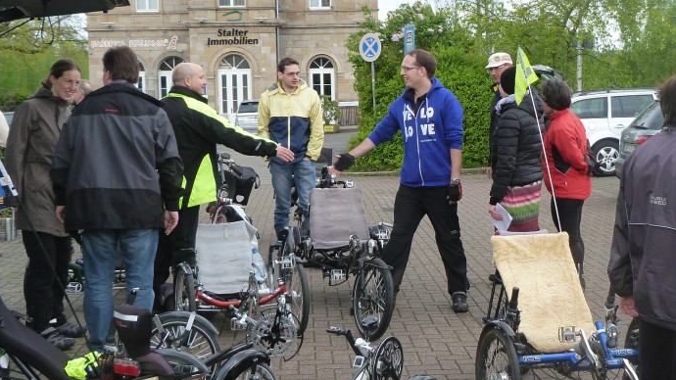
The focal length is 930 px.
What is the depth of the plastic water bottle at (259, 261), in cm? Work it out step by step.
Edges: (251, 237), (263, 286)
Real span ≈ 36.0 cm
Span in the image = √((263 − 251)² + (286 − 237)²) = 50 px
Distance from the camera = focal length × real span / span in the image = 930 × 36.0 / 50 = 669.6 cm
